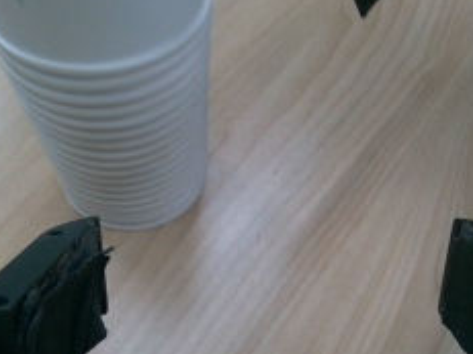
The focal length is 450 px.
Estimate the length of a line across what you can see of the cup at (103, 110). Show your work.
Physical size ≈ 6.5 cm
Opposite edges: (25, 110), (207, 110)
Size in the image = 207 − 25 = 182 px
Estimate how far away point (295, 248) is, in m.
0.209
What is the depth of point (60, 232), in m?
0.093
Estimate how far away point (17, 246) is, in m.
0.202
